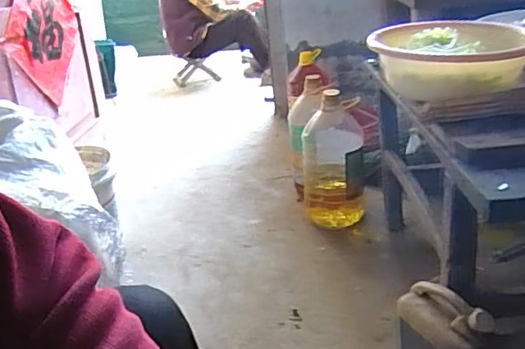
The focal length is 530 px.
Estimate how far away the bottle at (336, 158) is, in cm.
144.8
